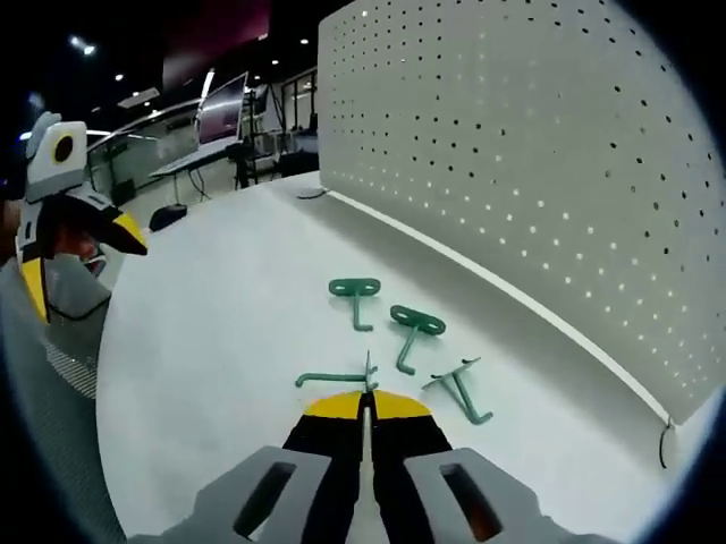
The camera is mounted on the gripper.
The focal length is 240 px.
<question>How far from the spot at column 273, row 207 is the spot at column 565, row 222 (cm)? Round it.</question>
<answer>~42 cm</answer>
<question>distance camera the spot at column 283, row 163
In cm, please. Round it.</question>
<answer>~234 cm</answer>
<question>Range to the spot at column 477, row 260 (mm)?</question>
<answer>~241 mm</answer>
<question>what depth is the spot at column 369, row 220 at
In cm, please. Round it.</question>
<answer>~34 cm</answer>
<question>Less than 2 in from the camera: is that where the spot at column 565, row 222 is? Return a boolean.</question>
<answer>false</answer>
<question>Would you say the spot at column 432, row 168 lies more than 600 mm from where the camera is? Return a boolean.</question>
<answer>false</answer>
